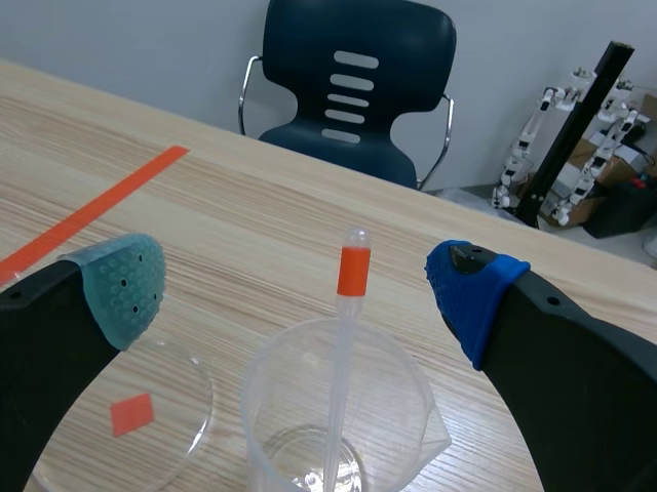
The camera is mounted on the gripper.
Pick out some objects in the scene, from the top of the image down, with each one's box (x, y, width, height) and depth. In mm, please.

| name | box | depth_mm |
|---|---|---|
| dark blue chair | [238, 0, 218, 190] | 996 |
| orange tape strip | [0, 146, 189, 139] | 300 |
| orange tape strip | [337, 247, 34, 49] | 173 |
| clear plastic beaker | [241, 319, 210, 173] | 177 |
| clear petri dish | [33, 335, 179, 157] | 207 |
| orange tape strip | [110, 394, 44, 43] | 225 |

